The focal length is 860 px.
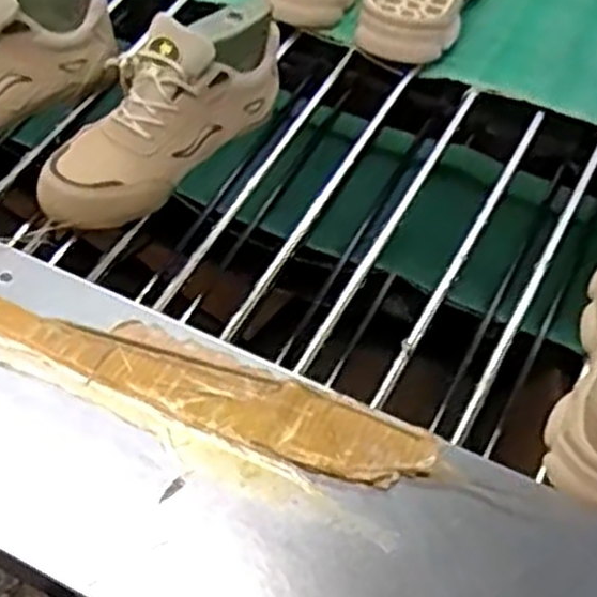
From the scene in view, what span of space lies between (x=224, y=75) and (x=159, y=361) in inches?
11.39

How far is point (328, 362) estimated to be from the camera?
1.228 metres

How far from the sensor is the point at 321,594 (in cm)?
57.3

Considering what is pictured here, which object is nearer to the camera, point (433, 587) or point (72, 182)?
point (433, 587)

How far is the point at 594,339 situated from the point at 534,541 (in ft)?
0.656

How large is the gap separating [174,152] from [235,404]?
0.878 feet

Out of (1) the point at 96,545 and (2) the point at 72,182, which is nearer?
(1) the point at 96,545

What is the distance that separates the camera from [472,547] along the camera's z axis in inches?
24.00

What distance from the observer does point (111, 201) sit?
797 millimetres

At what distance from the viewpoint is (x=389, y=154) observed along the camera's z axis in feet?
4.392

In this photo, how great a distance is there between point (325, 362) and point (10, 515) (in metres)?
0.689

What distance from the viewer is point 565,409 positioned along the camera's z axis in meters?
0.712

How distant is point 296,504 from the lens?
615mm

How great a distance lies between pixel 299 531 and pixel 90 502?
0.499 ft

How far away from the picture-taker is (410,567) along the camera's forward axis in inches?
23.29

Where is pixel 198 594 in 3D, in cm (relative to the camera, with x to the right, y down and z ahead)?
(-6.9, 20.4, 56.3)

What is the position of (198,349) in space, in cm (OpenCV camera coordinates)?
(-8.3, 4.3, 69.7)

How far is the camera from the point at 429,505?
0.625 metres

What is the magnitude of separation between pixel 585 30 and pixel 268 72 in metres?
0.404

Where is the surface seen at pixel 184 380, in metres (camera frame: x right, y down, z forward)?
(-0.092, 0.066, 0.673)
